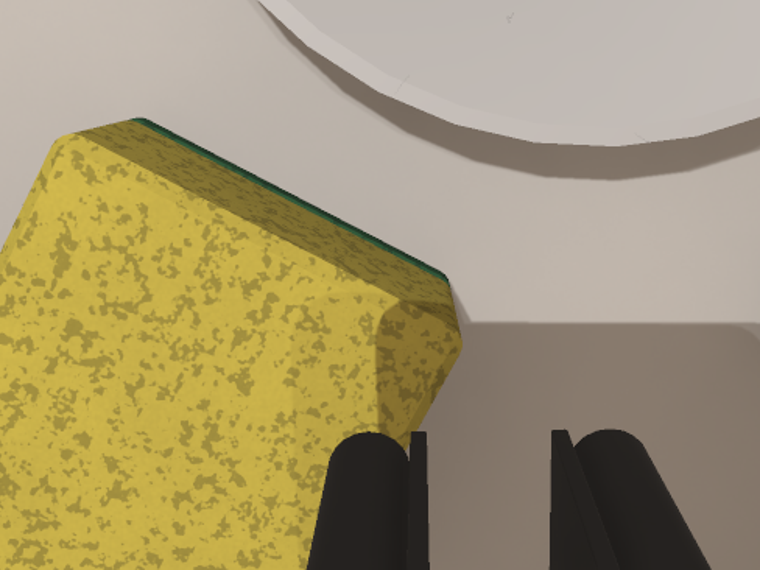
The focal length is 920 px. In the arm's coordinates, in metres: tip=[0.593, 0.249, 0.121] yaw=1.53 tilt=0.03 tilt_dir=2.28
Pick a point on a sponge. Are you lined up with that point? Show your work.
Sponge: pixel (170, 366)
Spot straight below the gripper: (456, 354)
Gap right in the picture ≈ -0.044 m
Gap up in the picture ≈ 0.011 m
Picture right, in the arm's axes = (cos(yaw), sin(yaw)) = (cos(1.53), sin(1.53)) = (0.041, 0.999)
Picture up, in the arm's axes = (-sin(yaw), cos(yaw)) = (-0.999, 0.041)
Move = gap right × picture right + gap up × picture up = -0.044 × (0.041, 0.999) + 0.011 × (-0.999, 0.041) = (-0.013, -0.044) m
Goal = tip + move = (0.593, 0.249) + (-0.013, -0.044) = (0.580, 0.205) m
Length of the move = √((-0.013)² + (-0.044)²) = 0.046 m
Lined up (within 0.02 m)? 0.046 ≥ 0.02, so no
